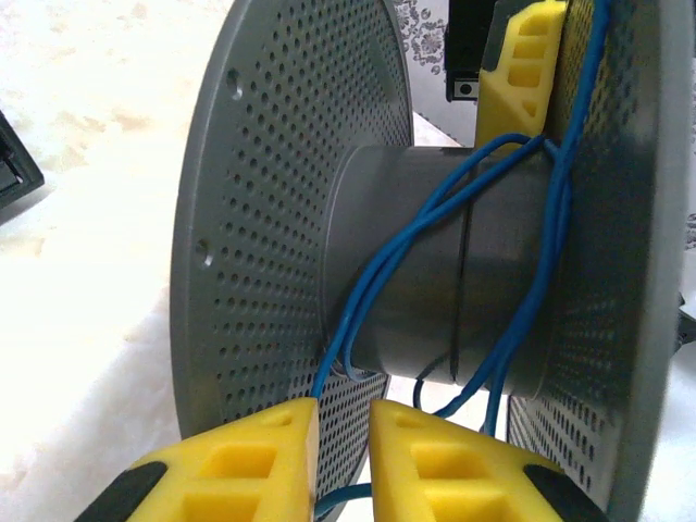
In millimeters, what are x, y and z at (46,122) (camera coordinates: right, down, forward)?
(-259, -125, 372)

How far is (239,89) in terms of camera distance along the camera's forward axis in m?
0.088

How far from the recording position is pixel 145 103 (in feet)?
1.416

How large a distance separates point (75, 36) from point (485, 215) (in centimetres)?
49.3

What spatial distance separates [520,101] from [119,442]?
0.988 ft

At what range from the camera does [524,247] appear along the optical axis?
0.122 m

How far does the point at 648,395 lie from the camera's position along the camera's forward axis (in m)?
0.053

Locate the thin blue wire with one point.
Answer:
(435,218)

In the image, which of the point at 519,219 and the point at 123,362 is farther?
the point at 123,362

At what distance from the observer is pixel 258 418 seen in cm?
8.0

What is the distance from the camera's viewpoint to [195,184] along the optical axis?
0.081 meters

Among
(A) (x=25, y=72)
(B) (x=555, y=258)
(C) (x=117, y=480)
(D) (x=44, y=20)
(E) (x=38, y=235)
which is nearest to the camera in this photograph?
(C) (x=117, y=480)

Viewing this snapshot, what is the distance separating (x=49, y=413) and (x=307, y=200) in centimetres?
25.3

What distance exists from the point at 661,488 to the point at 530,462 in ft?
1.891

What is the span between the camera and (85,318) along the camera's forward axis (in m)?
0.307

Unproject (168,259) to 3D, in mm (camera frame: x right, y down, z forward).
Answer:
(-145, -4, 359)

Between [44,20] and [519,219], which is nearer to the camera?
[519,219]

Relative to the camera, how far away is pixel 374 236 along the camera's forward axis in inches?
5.37
